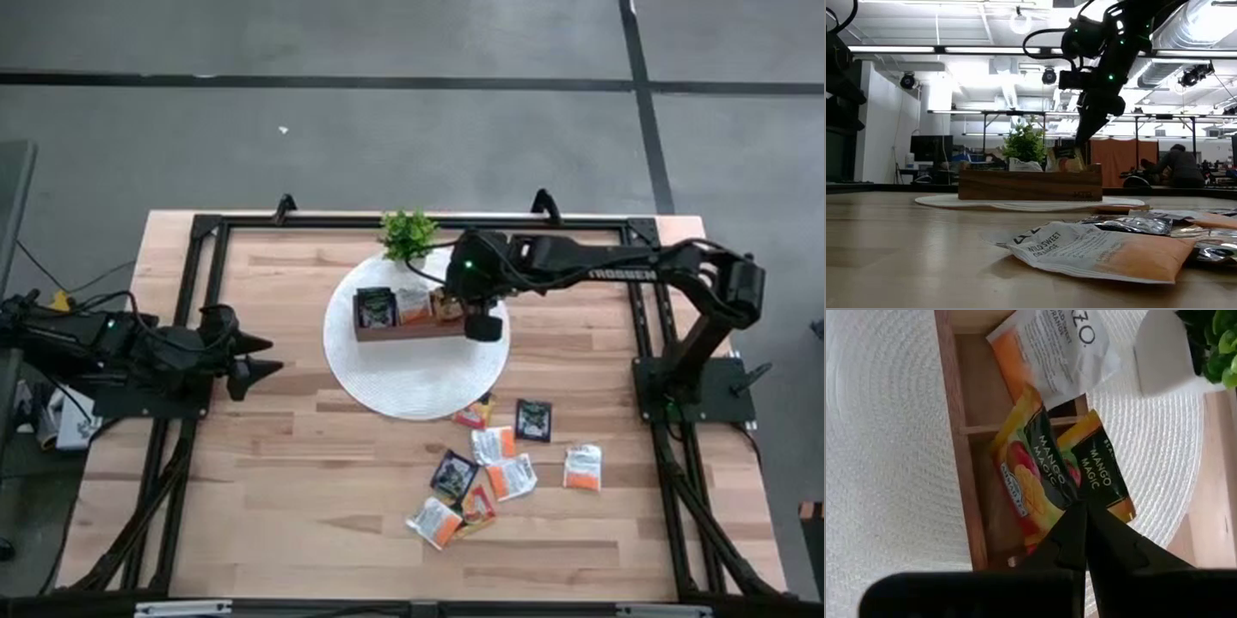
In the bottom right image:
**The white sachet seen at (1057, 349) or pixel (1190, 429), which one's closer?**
white sachet seen at (1057, 349)

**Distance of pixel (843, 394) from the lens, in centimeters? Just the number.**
19.4

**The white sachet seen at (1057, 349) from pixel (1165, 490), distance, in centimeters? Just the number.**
14.7

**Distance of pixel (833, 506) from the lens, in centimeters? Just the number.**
18.8

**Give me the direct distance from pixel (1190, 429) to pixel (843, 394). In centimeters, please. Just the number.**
26.5

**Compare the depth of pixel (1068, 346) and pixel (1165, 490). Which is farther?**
pixel (1165, 490)

